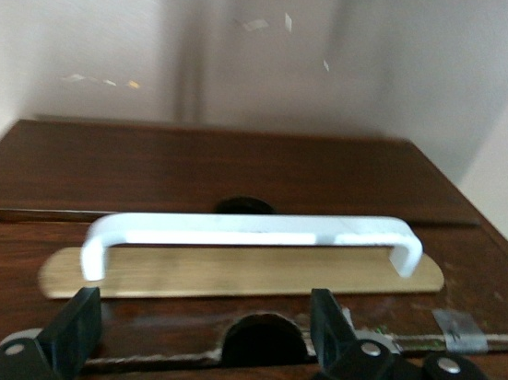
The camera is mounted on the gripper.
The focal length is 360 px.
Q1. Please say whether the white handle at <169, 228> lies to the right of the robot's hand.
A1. No.

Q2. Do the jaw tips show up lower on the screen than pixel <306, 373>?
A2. No.

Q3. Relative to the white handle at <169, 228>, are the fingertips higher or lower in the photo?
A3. Lower.

